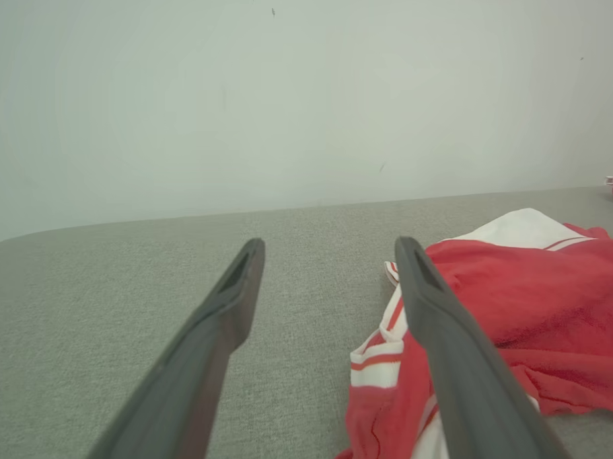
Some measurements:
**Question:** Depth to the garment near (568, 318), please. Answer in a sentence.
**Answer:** The garment near (568, 318) is at a depth of 21.3 cm.

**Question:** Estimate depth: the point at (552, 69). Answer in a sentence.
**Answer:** Measured from the camera, the point at (552, 69) is 57.5 cm away.

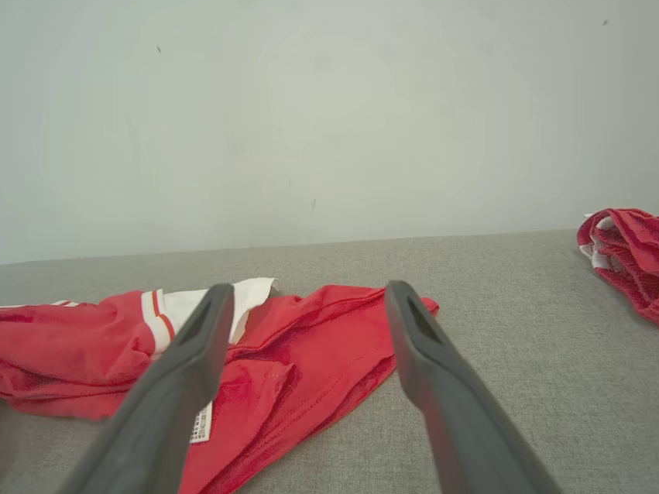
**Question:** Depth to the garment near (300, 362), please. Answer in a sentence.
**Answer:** The garment near (300, 362) is at a depth of 24.8 cm.

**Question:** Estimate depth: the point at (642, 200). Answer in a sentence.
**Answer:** Measured from the camera, the point at (642, 200) is 53.6 cm away.

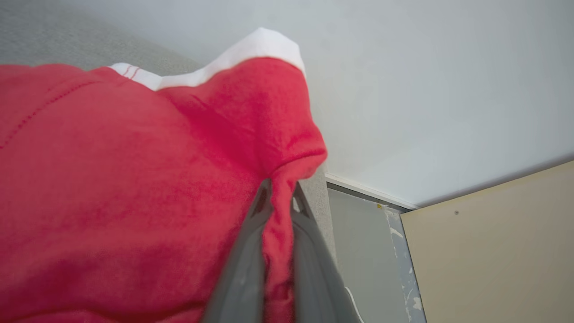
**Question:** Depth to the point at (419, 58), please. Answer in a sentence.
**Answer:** The point at (419, 58) is at a depth of 36.0 cm.

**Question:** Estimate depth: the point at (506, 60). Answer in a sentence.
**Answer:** Measured from the camera, the point at (506, 60) is 35.6 cm away.

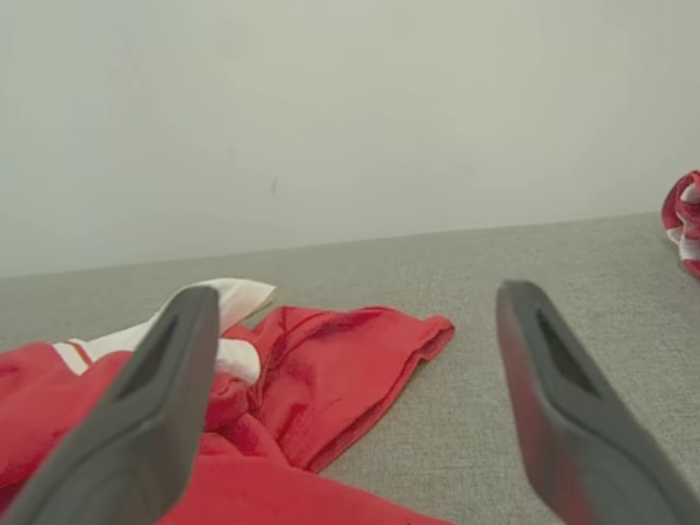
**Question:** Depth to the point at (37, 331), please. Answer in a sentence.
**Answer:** The point at (37, 331) is at a depth of 42.7 cm.

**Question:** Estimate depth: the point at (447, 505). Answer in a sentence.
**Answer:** Measured from the camera, the point at (447, 505) is 25.8 cm away.

